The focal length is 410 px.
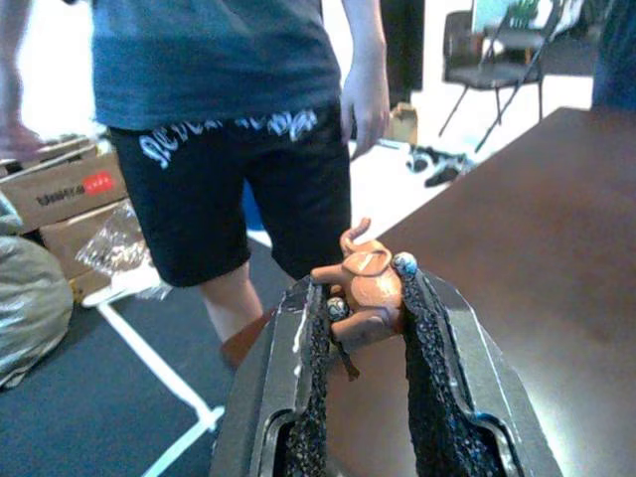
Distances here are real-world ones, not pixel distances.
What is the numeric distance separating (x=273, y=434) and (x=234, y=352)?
0.22 m

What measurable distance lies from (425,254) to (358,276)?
274mm

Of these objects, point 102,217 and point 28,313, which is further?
point 102,217

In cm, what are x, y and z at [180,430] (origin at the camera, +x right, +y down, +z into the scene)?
(-32.8, 45.7, 93.7)

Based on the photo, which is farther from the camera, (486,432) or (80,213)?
(80,213)

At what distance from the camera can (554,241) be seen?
1.178ft

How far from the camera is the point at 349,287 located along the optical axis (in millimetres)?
104

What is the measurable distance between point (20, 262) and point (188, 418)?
0.62 m

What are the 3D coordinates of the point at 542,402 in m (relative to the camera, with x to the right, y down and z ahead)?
(0.132, 0.100, 0.239)

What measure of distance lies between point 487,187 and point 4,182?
125.5 centimetres

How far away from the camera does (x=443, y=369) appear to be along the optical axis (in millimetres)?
74

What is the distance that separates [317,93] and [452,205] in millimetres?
239

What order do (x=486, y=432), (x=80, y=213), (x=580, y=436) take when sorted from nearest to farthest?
1. (x=486, y=432)
2. (x=580, y=436)
3. (x=80, y=213)

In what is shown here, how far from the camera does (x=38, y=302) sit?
1101mm

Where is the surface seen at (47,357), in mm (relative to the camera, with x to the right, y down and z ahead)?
(-791, 353, 1160)

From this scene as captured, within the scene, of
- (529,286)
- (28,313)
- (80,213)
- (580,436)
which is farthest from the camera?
(80,213)

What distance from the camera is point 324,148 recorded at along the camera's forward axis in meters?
0.58

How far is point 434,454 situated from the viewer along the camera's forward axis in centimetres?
7.3

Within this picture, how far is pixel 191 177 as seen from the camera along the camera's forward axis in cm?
53.2

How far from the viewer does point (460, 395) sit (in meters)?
0.07

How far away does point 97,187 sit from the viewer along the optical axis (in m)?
1.28

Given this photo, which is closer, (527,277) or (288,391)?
(288,391)

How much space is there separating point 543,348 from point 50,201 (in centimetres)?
134.5
